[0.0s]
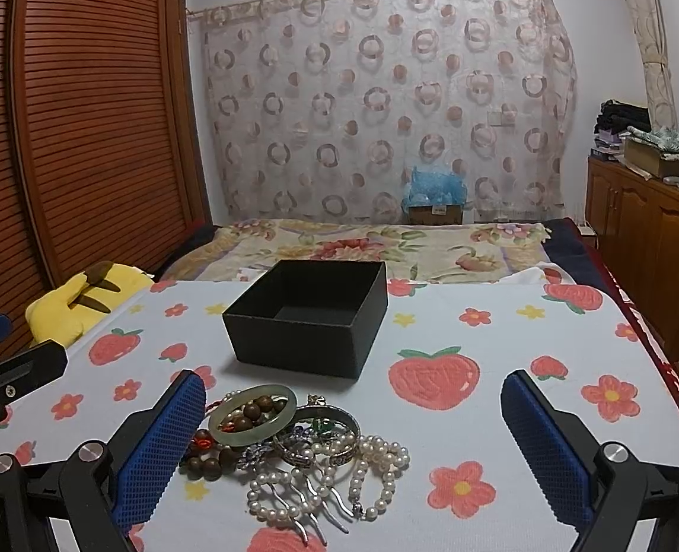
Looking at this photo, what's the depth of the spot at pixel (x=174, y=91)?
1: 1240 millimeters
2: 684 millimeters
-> 1
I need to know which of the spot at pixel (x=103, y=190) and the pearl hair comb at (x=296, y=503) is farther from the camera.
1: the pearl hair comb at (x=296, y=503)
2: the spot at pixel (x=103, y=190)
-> 2
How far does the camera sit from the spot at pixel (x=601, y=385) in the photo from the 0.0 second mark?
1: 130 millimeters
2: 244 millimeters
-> 2
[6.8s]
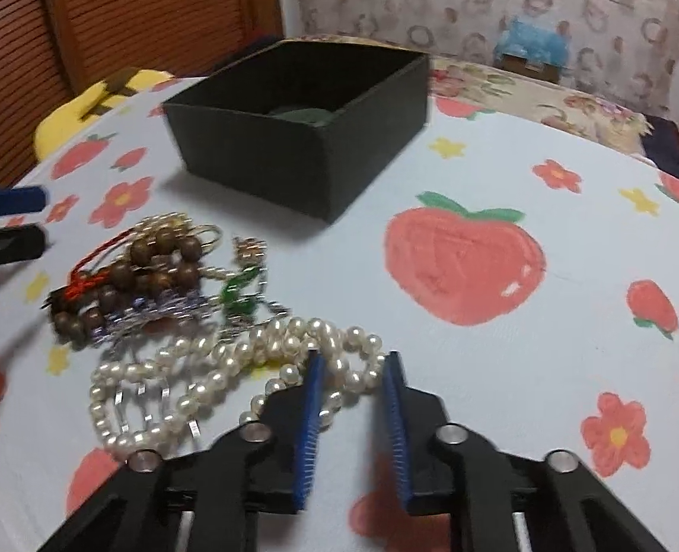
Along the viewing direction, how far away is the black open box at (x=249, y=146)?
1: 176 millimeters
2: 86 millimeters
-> 1
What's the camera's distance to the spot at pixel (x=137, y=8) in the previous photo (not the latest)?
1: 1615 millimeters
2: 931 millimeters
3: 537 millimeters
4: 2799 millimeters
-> 2
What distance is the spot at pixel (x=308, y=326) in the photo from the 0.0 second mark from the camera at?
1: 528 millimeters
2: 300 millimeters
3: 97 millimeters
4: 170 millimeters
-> 2
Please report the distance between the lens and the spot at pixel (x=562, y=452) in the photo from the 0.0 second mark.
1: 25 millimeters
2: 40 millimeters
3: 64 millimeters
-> 3
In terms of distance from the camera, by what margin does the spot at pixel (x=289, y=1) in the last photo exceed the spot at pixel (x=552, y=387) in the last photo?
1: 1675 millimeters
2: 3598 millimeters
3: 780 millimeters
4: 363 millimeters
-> 1
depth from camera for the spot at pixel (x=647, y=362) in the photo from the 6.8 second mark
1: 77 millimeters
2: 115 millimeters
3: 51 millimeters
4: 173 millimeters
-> 2
